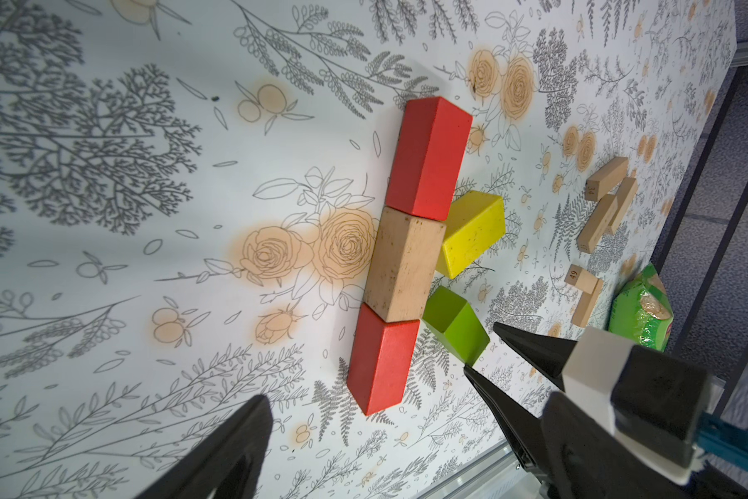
The gripper-frame move from the fingertips to the yellow block near 475,222 is 0.047 m right, 0.019 m up and 0.109 m forward.
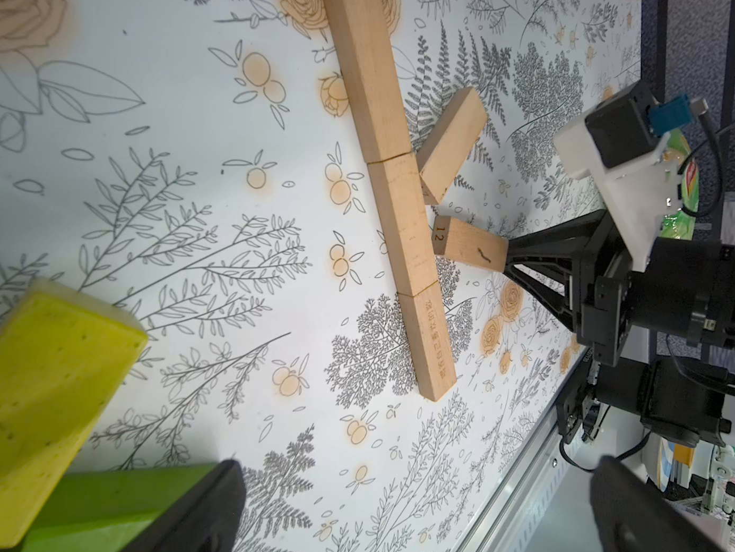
The gripper-frame move from the fingertips to the yellow block near 37,418 is 0.100 m left, 0.013 m up and 0.006 m forward.
